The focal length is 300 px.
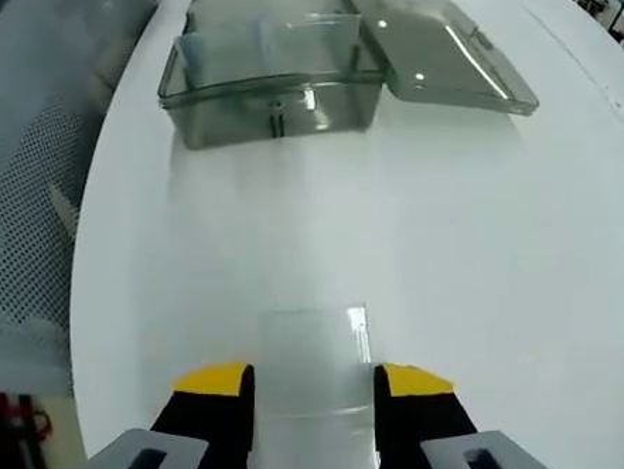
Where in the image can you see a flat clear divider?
(314, 362)

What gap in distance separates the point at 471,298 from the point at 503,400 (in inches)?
2.28

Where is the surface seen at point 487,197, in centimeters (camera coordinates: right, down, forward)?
(10.3, -2.2, 15.3)

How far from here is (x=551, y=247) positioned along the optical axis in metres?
0.141

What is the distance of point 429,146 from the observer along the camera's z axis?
16.6 centimetres

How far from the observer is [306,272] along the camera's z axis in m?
0.137

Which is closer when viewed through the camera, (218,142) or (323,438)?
(323,438)

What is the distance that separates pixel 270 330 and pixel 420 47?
0.667 feet

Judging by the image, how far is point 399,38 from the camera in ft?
0.566

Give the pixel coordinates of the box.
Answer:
(272, 70)

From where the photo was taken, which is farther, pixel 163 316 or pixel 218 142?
pixel 218 142

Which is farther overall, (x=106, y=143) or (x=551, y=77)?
(x=551, y=77)

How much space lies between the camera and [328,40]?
0.154 meters

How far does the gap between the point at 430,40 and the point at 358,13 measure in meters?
0.061

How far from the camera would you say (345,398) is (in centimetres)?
11.5

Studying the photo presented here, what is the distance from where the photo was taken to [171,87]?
0.131m

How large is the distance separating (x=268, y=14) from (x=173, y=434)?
0.293 meters

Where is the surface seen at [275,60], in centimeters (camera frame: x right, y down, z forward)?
(-2.4, -11.0, 16.6)

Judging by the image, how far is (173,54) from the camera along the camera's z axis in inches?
5.30
